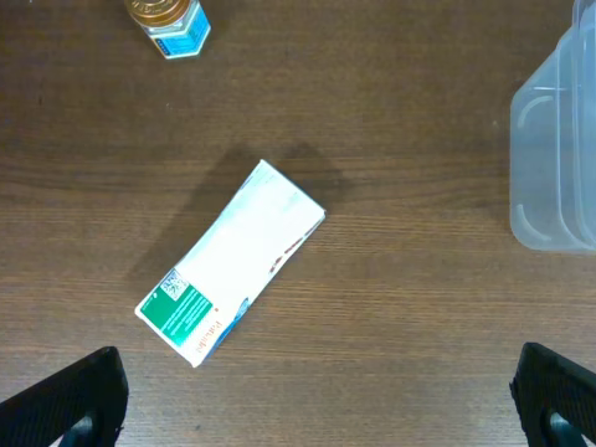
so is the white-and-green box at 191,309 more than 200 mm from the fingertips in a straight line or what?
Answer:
Nope
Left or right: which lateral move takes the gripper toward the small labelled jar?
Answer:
Left
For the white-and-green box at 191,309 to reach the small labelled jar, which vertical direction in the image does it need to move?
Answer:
Up
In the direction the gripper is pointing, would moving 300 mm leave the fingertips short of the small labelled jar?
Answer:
Nope
